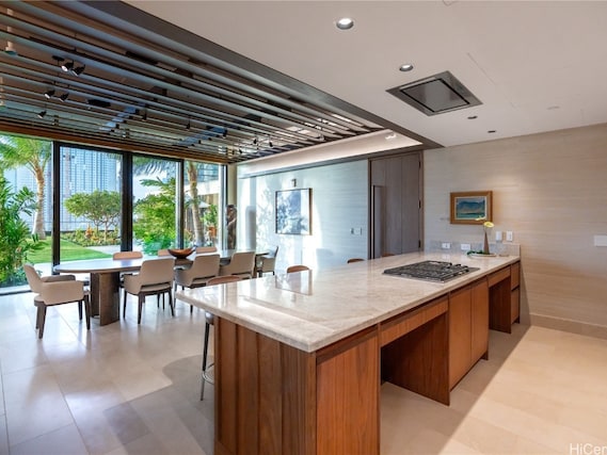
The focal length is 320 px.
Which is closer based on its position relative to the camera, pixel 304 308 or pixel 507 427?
pixel 304 308

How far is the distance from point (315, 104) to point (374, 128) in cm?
143

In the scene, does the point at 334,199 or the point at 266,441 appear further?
the point at 334,199

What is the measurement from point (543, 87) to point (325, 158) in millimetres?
3950

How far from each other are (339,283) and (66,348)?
3.07 meters

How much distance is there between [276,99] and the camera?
3526 mm

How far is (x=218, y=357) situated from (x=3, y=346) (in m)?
3.17

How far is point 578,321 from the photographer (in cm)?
359

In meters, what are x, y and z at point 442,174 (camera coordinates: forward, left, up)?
(4.63, -2.08, 0.80)

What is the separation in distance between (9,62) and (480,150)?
210 inches

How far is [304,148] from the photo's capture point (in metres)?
6.43

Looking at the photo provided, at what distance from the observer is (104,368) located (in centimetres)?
295

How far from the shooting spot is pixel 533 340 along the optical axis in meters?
3.45

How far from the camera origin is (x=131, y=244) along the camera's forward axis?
6.61 m

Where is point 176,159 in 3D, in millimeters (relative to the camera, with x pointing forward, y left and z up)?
(7184, 2831, 1531)

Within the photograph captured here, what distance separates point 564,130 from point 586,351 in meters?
2.49

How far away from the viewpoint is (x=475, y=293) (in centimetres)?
266

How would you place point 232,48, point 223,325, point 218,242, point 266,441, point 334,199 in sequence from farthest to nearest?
point 218,242 > point 334,199 > point 232,48 > point 223,325 > point 266,441

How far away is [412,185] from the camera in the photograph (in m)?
4.96

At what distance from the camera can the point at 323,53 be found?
2144 mm

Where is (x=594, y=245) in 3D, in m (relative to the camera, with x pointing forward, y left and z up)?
(3.46, -3.32, -0.21)

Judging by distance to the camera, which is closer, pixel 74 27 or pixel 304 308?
pixel 304 308

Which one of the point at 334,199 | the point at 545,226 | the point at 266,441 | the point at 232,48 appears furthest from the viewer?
the point at 334,199
